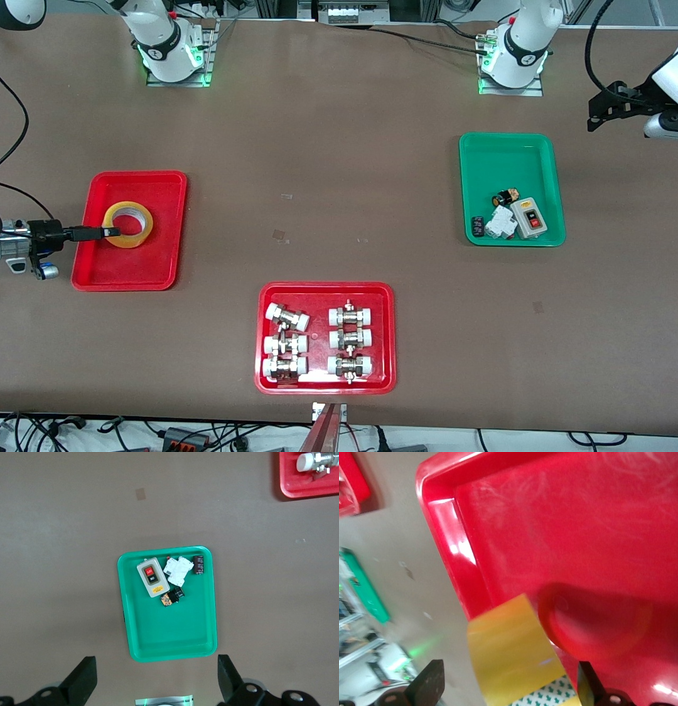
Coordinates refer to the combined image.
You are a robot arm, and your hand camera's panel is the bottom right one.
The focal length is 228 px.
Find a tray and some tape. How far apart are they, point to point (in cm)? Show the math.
Tray: pixel (603, 530), depth ≈ 14.6 cm
Tape: pixel (510, 664), depth ≈ 15.4 cm
Difference across the image ≈ 10.8 cm
Depth difference = 15.4 - 14.6 = 0.8 cm
Straight-line distance = √(difference across the image² + depth difference²) = √(10.8² + 0.8²) = 10.8 cm
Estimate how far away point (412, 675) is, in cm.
115.3
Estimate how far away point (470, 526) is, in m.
0.241
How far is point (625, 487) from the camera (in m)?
0.126
